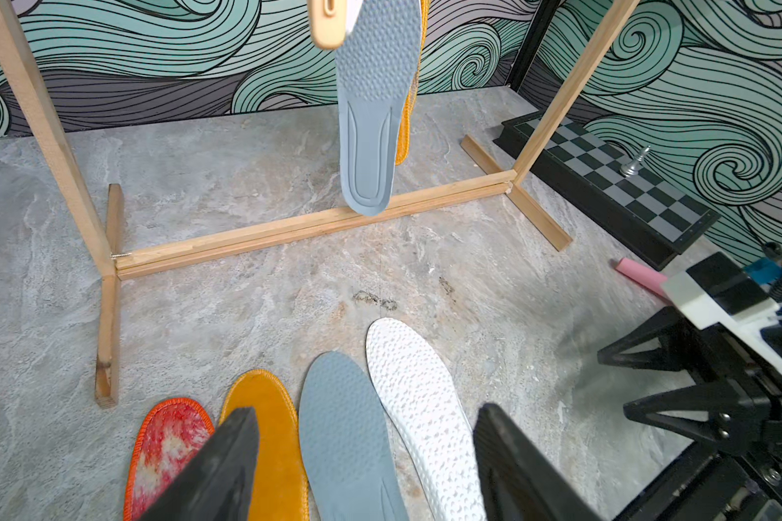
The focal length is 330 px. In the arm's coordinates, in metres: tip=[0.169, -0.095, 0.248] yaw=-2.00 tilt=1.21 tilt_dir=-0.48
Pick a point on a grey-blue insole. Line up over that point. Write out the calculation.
Grey-blue insole: pixel (342, 419)
Spot straight below the gripper: (325, 506)
Error right in the image ≈ 0.012 m
Error up in the image ≈ 0.063 m
Image right, in the arm's axes = (cos(yaw), sin(yaw)) = (cos(-2.00), sin(-2.00)) = (-0.416, -0.909)
Image up, in the arm's axes = (-sin(yaw), cos(yaw)) = (0.909, -0.416)
Move = error right × image right + error up × image up = 0.012 × (-0.416, -0.909) + 0.063 × (0.909, -0.416) = (0.052, -0.037) m
New position = tip + move = (0.169, -0.095) + (0.052, -0.037) = (0.221, -0.132) m
Length of the move = √(0.052² + (-0.037)²) = 0.064 m
Lined up already (within 0.02 m)? 0.064 ≥ 0.02, so no
